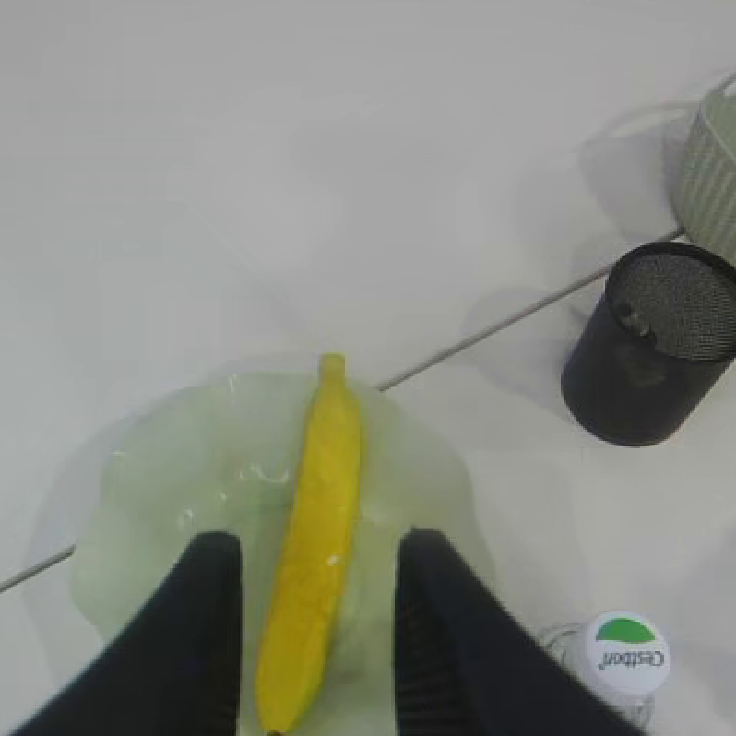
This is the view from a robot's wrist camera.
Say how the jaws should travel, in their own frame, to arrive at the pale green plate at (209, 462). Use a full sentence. The gripper should go 59 millimeters left, 176 millimeters down and 375 millimeters forward.
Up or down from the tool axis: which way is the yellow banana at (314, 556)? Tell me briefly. Move down.
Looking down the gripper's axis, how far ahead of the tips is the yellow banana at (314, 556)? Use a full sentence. Only counting the approach direction, the yellow banana at (314, 556) is forward of the fingertip plane by 321 millimeters.
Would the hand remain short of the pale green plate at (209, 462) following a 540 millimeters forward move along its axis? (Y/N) N
